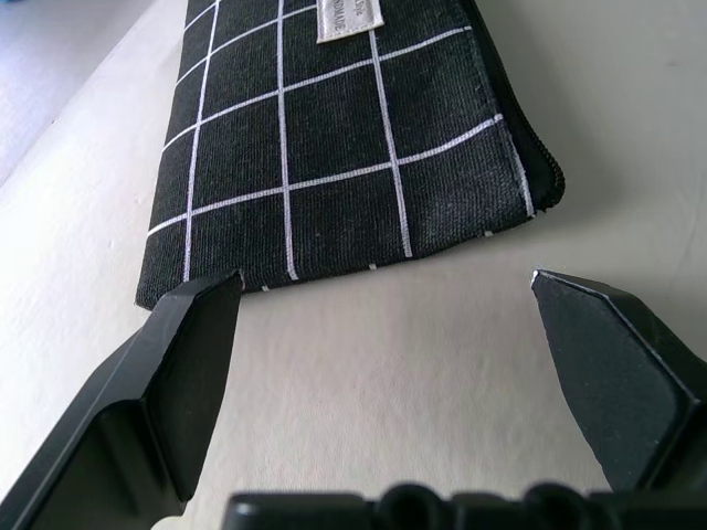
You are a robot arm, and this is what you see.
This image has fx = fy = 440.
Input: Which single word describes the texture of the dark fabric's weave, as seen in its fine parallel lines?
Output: Ribbed
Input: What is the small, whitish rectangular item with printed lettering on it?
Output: It is a fabric label bearing printed text.
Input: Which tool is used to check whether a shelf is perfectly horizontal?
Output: A spirit level
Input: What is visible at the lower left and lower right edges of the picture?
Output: Black gripper fingers
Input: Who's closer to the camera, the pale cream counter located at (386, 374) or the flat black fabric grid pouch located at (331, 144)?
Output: The pale cream counter is nearer the lens.
